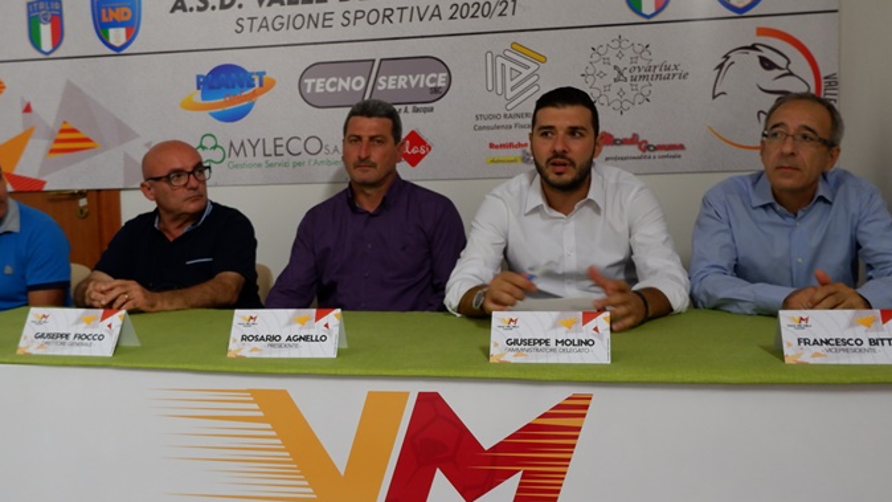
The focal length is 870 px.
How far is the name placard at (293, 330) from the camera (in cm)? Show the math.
Edge pixels: (229, 334), (344, 333)
Actual size ≈ 22.2 cm
Apparent size = sqrt((344 - 229)^2 + (334 - 333)^2) = 115 px
Depth = focal length * actual size / apparent size = 870 * 22.2 / 115 = 167.9 cm
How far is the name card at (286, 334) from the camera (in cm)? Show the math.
Edge pixels: (229, 335), (344, 335)
Actual size ≈ 22.3 cm
Apparent size = 344 - 229 = 115 px
Depth = focal length * actual size / apparent size = 870 * 22.3 / 115 = 168.7 cm
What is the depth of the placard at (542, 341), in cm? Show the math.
Edge pixels: (490, 336), (610, 338)
Actual size ≈ 21.6 cm
Apparent size = sqrt((610 - 490)^2 + (338 - 336)^2) = 120 px
Depth = focal length * actual size / apparent size = 870 * 21.6 / 120 = 156.6 cm
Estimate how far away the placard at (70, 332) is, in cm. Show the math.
Edge pixels: (20, 338), (139, 341)
Actual size ≈ 24.4 cm
Apparent size = sqrt((139 - 20)^2 + (341 - 338)^2) = 119 px
Depth = focal length * actual size / apparent size = 870 * 24.4 / 119 = 178.4 cm
